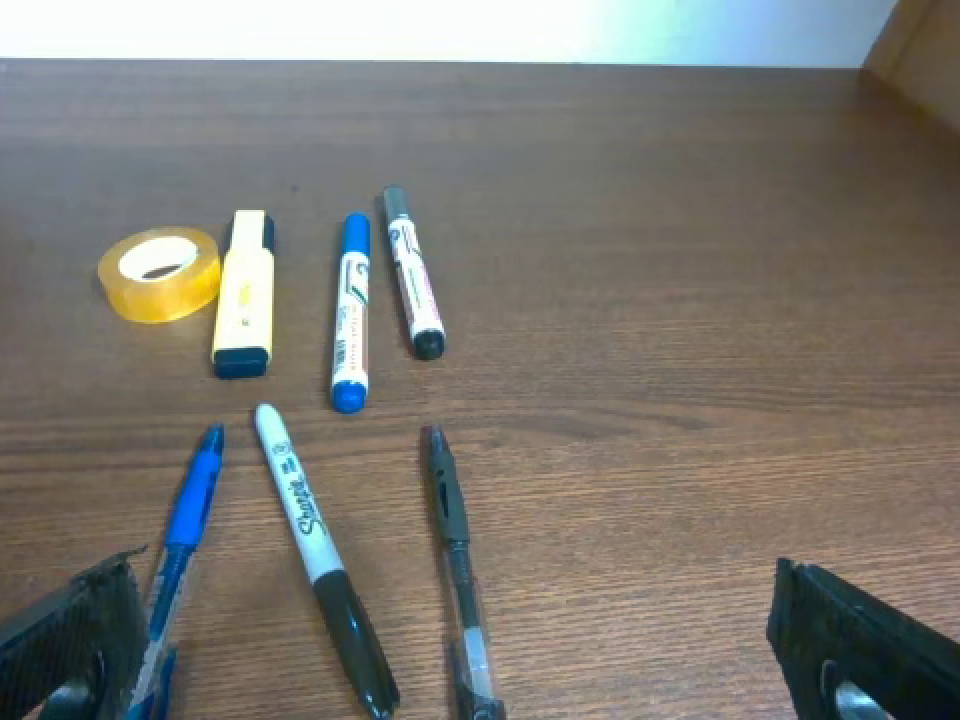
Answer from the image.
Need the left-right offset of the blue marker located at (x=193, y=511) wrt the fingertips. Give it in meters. 0.101 to the left
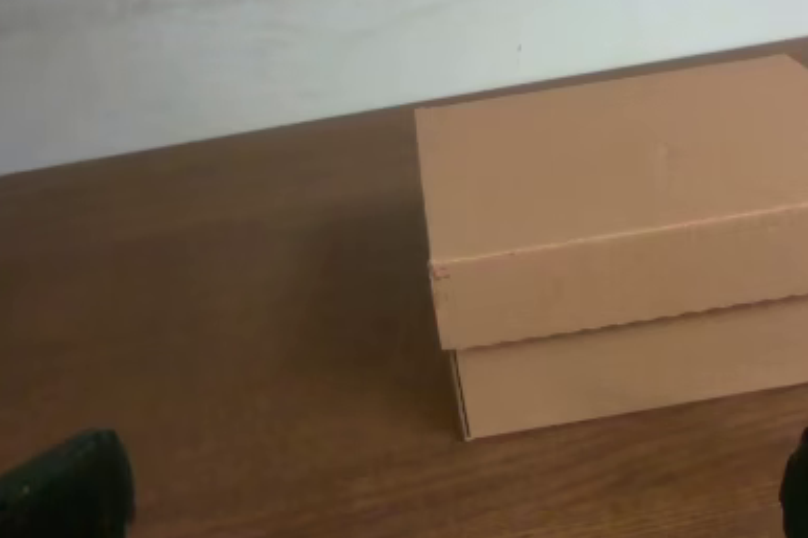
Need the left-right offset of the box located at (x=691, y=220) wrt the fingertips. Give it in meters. 0.079 to the right
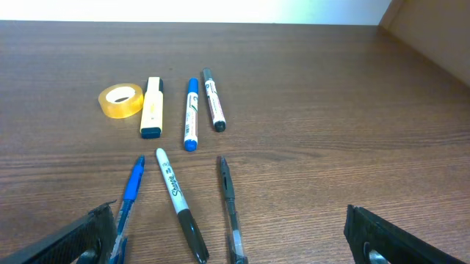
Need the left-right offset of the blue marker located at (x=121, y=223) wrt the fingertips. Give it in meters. 0.103 to the left
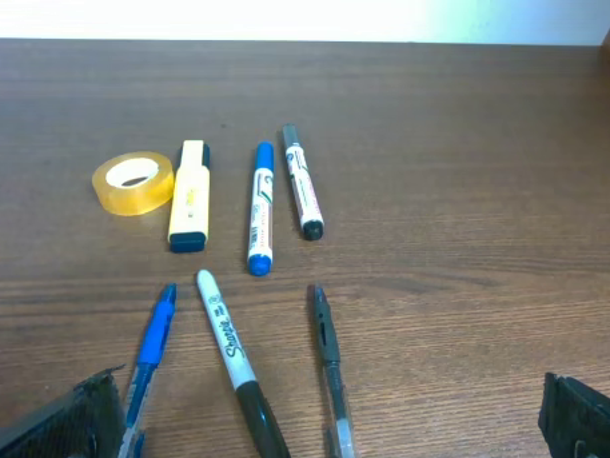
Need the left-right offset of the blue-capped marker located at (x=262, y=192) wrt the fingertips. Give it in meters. 0.057 to the left
